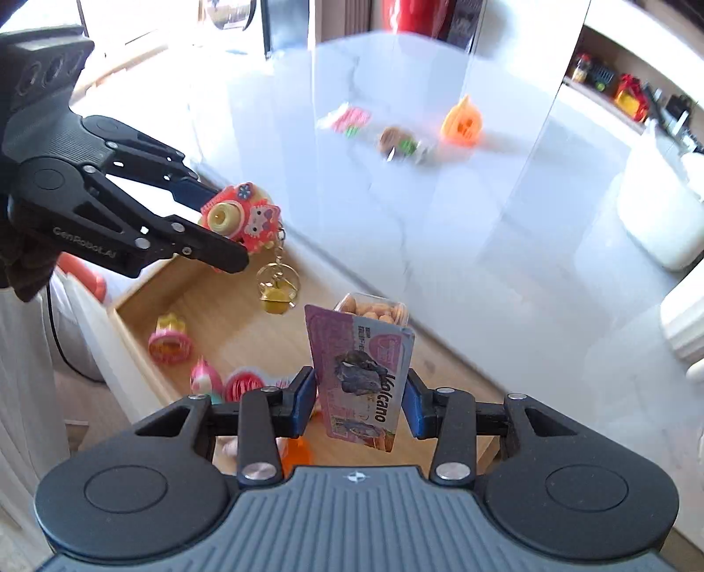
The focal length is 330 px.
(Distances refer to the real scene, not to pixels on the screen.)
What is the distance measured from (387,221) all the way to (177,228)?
19.7 cm

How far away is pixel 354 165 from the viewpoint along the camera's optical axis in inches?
13.07

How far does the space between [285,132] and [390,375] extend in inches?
14.02

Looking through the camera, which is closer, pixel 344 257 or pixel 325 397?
pixel 325 397

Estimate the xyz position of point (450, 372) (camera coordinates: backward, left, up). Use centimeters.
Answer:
(-24.3, -7.2, -5.7)

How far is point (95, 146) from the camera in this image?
0.121 metres

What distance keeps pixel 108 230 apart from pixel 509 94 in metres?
0.623

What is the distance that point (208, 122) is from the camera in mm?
376

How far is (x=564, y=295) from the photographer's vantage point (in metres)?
0.267

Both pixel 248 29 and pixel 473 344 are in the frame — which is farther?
pixel 248 29

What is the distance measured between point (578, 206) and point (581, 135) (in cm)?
23.1

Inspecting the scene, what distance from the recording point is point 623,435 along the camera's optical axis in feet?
0.666

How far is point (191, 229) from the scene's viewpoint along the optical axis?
15.0 cm

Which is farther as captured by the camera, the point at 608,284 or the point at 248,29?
the point at 248,29

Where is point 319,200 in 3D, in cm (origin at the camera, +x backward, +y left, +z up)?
(-30.5, 3.7, 9.5)

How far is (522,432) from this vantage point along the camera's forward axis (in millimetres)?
67

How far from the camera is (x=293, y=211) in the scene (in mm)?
298

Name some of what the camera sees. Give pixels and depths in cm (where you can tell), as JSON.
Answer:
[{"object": "clear snack box", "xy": [362, 365]}, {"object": "pink ring-shaped toy", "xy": [169, 343]}, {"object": "open wooden drawer", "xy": [211, 317]}, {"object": "orange pumpkin toy", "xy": [462, 123], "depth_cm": 35.0}, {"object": "gold bell", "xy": [276, 302]}]
